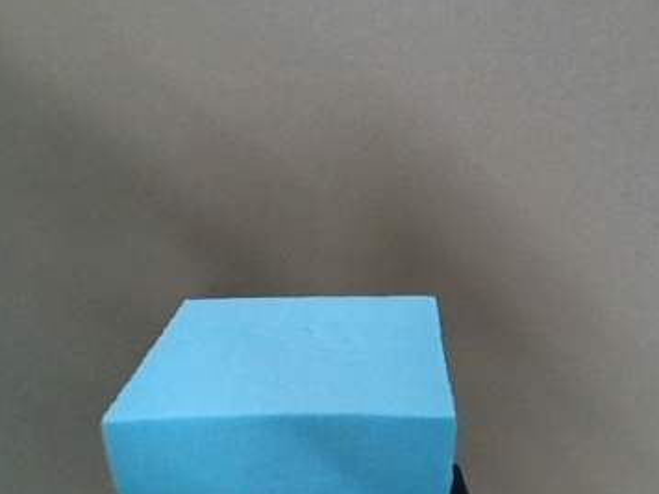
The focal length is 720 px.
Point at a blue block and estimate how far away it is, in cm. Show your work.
Position in the image: (278, 435)
Edges: (113, 479), (450, 479)
Size in pixels = 450 - 113 = 337 px
Physical size ≈ 5.8 cm
Distance from the camera = focal length · physical size / size in pixels = 720 · 5.8 / 337 = 12.4 cm
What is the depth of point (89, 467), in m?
0.248
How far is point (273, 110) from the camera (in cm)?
20.9
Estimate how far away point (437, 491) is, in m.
0.123
